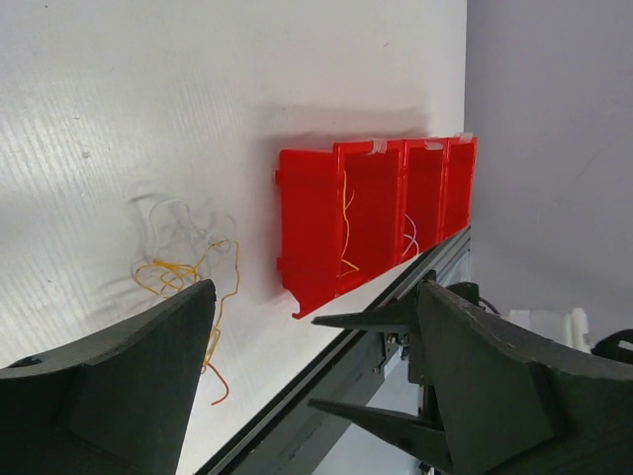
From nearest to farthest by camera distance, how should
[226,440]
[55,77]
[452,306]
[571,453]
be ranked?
1. [571,453]
2. [452,306]
3. [55,77]
4. [226,440]

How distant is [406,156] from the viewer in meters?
0.42

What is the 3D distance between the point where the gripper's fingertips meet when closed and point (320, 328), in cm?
35.7

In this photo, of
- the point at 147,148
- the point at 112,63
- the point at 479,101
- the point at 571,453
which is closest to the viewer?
the point at 571,453

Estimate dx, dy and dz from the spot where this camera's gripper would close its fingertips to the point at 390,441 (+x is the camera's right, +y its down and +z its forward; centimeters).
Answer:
(4.6, 10.7, 9.2)

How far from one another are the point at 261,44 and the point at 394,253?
0.25m

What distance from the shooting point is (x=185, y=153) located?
0.30m

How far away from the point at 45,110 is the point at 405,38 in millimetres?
459

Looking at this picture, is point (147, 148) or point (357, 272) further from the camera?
point (357, 272)

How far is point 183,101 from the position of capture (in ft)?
0.96

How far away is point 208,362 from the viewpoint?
35.8 centimetres

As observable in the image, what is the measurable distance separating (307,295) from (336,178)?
0.12 m

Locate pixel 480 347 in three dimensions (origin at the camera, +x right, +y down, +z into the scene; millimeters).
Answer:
(38, 24, 90)

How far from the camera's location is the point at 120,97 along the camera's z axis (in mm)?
258

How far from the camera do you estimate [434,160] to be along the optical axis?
1.662 ft

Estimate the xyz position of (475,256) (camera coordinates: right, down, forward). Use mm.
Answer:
(368, 31, 909)

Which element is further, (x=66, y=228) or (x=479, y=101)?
(x=479, y=101)

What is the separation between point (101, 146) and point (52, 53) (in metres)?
0.06

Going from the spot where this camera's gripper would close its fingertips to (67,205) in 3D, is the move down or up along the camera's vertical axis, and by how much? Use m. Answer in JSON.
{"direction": "up", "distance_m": 0.042}

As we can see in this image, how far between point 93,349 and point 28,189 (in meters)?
0.20

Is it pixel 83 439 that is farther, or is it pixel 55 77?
pixel 55 77

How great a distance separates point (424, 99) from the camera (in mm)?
606

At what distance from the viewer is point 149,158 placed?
28.1cm

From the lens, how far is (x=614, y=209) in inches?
27.43

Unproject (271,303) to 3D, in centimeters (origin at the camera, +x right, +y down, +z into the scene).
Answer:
(-5.0, 6.3, 41.2)

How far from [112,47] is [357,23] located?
29.2 centimetres

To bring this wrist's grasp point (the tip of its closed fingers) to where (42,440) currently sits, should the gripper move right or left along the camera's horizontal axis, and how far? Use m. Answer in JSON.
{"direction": "left", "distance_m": 0.042}
